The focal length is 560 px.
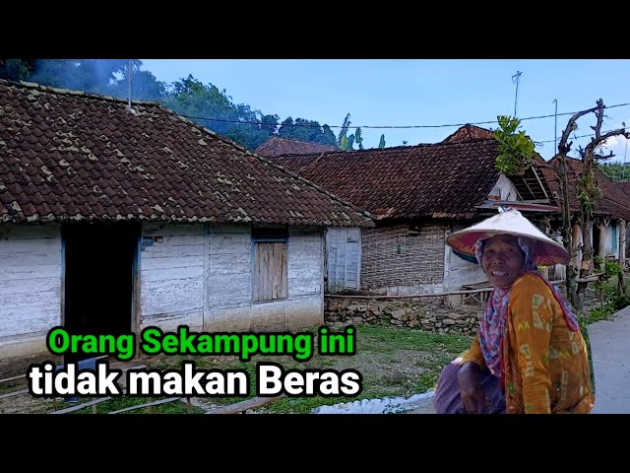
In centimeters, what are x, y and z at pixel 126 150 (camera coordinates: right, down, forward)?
(-237, -108, 703)

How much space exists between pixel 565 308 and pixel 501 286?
12.4 inches

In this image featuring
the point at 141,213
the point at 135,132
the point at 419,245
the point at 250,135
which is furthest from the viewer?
the point at 250,135

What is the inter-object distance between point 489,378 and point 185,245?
15.1 ft

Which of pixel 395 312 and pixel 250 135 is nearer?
pixel 395 312

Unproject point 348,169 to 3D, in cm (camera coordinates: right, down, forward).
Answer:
(82, -161, 1352)

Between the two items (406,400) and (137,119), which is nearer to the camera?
(406,400)

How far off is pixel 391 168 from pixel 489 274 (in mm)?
10070

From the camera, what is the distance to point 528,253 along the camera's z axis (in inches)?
107

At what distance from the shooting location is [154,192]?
650 centimetres

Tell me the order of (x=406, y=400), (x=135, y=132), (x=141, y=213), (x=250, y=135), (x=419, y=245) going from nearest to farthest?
(x=406, y=400) < (x=141, y=213) < (x=135, y=132) < (x=419, y=245) < (x=250, y=135)

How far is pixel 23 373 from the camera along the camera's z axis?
5.36m

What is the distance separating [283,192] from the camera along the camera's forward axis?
823 cm

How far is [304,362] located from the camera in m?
6.27

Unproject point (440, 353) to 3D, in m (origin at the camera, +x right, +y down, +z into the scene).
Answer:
(1.52, 1.41, 6.77)

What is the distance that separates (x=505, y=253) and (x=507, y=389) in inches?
25.8

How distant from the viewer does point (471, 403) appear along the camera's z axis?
2.89 m

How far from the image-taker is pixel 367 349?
6.97 meters

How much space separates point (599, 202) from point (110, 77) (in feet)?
41.7

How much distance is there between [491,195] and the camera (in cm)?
1016

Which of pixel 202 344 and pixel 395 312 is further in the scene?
pixel 395 312

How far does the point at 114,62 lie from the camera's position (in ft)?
42.6

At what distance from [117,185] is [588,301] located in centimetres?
838
